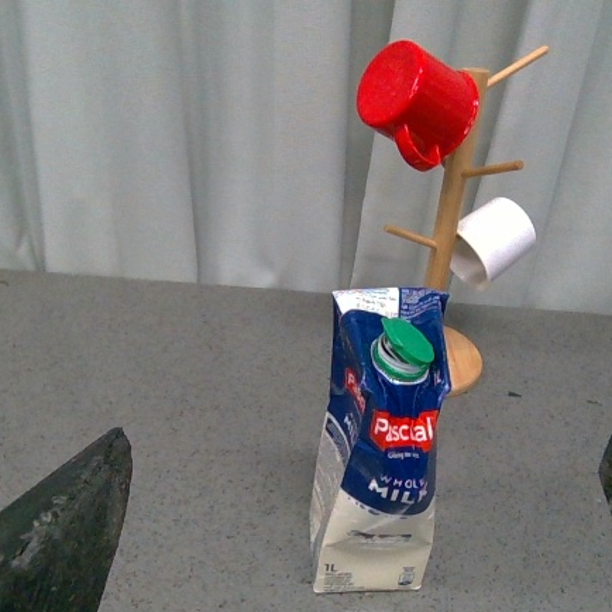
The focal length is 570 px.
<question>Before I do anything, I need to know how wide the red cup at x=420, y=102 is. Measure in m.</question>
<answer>0.093 m.</answer>
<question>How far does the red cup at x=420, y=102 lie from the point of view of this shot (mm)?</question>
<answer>407 mm.</answer>
